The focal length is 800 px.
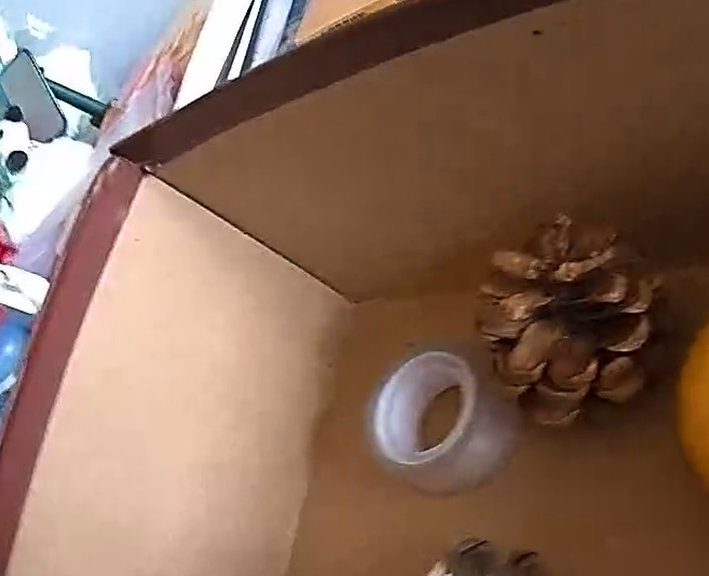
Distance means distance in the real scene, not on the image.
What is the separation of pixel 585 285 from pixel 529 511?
6.2cm

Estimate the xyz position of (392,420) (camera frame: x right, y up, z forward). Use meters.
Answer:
(0.011, -0.039, 0.235)

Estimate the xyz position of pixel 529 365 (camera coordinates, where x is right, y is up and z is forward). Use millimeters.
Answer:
(40, -17, 181)

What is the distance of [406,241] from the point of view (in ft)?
0.76

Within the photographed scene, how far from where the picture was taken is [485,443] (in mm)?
210

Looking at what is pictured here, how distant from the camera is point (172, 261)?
23.4 cm

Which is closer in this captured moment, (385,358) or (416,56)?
(416,56)

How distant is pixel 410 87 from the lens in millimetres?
171

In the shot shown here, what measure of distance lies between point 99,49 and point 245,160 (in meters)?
0.57

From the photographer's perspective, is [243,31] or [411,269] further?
[243,31]

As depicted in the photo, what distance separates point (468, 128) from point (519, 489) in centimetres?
9.5

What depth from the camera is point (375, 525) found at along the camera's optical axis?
0.23 m

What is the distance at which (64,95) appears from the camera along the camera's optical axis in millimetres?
640

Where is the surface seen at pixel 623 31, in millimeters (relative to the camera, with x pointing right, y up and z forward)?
(48, 48, 136)

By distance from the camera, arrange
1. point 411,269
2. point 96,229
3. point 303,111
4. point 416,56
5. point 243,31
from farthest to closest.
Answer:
point 243,31
point 411,269
point 96,229
point 303,111
point 416,56

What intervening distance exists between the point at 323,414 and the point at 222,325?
0.164 ft

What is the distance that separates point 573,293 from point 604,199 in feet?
0.08

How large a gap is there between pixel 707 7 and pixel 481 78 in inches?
2.01

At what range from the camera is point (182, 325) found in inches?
9.26

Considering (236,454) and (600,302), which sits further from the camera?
(236,454)

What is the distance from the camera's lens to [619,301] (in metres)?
0.18

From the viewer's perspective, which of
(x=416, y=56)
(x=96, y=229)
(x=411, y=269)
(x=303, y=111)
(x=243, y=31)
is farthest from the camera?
(x=243, y=31)

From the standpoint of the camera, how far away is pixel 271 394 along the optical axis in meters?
0.26
